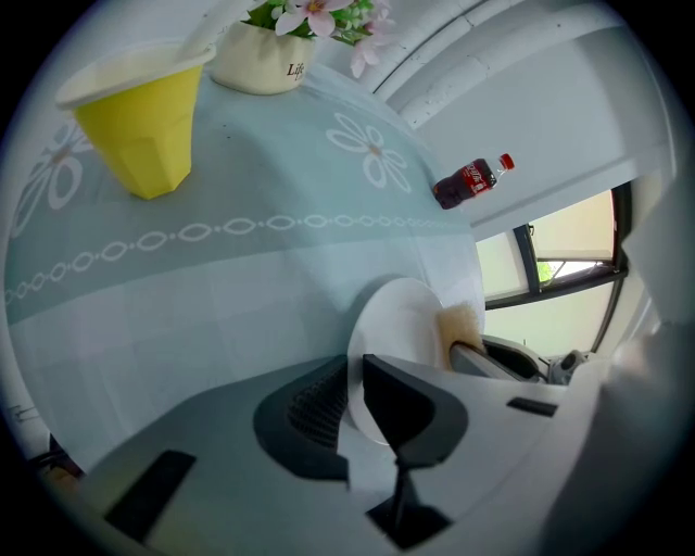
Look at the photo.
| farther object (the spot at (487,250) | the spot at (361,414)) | the spot at (487,250) |
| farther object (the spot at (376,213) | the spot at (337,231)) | the spot at (376,213) |
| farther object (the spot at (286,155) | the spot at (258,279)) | the spot at (286,155) |
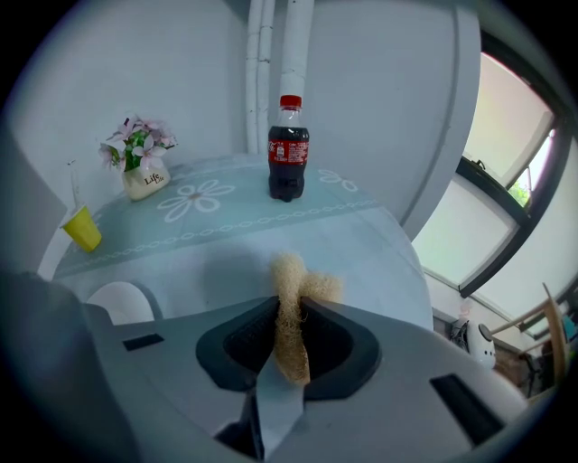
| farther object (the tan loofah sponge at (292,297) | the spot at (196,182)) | the spot at (196,182) |
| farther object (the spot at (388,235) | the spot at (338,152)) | the spot at (338,152) |
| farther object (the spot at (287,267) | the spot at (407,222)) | the spot at (407,222) |
